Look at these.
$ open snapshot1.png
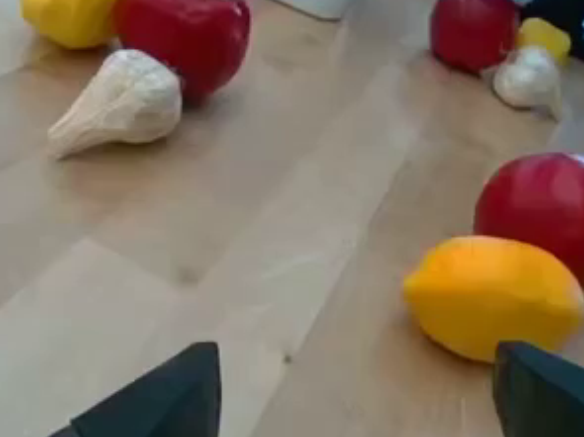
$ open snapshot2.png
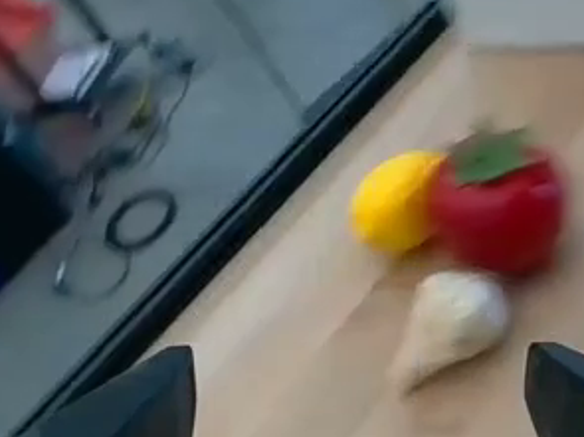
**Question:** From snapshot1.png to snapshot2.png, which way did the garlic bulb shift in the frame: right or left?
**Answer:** right

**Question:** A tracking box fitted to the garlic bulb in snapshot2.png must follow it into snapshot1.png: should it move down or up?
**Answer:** up

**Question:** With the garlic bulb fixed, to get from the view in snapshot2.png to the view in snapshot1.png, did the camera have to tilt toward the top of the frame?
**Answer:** no

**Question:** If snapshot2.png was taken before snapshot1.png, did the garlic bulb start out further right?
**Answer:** yes

